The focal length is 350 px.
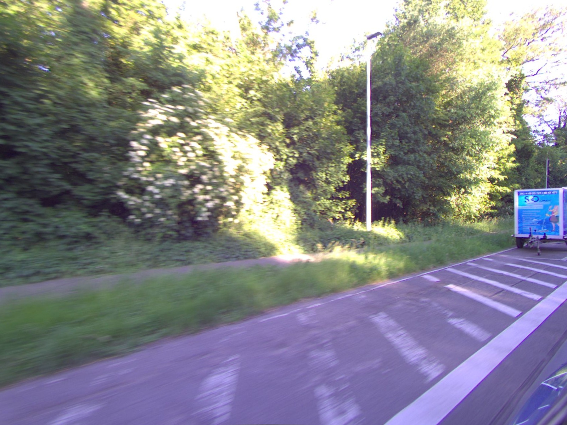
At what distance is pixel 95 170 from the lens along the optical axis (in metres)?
7.92

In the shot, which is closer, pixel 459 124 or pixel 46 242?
pixel 46 242

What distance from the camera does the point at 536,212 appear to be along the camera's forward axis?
1224 cm

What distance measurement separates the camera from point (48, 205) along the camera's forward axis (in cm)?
876

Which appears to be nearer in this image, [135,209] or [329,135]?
[135,209]

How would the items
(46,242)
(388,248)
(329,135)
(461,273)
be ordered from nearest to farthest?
(46,242)
(461,273)
(388,248)
(329,135)

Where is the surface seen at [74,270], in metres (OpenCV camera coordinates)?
(-4.33, 1.15, 7.16)

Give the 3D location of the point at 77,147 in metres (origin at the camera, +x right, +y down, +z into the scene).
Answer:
(-4.75, -1.44, 7.92)

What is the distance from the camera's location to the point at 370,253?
9.26m

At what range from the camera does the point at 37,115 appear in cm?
741

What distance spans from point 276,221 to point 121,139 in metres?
6.72

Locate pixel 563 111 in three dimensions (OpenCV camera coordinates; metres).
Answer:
(49.96, -17.46, 64.58)

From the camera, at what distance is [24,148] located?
6.98 m

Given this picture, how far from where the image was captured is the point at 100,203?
9.04 m

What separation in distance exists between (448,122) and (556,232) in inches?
502

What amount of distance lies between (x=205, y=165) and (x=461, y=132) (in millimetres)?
19670

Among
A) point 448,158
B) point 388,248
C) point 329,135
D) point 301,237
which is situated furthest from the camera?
point 448,158

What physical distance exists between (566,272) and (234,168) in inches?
327

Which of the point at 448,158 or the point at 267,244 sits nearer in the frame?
the point at 267,244

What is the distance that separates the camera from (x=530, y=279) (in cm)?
743

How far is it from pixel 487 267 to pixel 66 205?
10334 mm

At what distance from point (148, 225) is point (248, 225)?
13.3 feet

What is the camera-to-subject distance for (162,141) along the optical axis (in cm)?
835
